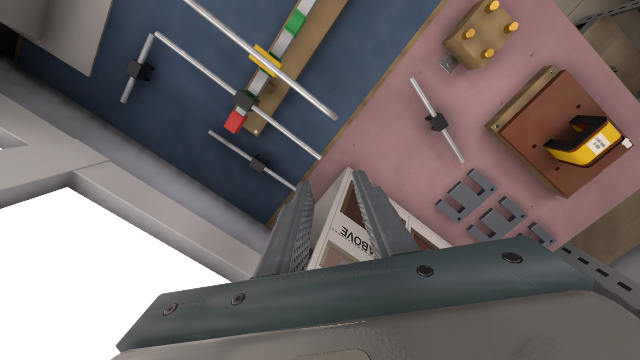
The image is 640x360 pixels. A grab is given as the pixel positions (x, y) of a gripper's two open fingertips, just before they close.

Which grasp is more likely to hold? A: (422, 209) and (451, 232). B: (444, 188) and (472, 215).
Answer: B

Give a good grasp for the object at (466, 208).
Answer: [[449, 183], [481, 209]]

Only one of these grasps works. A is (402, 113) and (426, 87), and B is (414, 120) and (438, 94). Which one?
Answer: B

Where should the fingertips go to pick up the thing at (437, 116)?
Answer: [[423, 128], [444, 113]]

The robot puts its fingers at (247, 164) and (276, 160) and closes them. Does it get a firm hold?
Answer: Yes

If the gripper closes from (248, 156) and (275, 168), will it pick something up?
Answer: No

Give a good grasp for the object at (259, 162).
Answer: [[245, 170], [264, 144]]

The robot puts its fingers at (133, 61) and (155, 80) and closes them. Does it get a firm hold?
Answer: Yes

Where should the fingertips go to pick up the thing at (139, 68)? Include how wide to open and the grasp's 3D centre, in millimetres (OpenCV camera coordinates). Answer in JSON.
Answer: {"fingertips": [[132, 58], [157, 80]], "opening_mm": 48, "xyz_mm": [-293, -186, 377]}

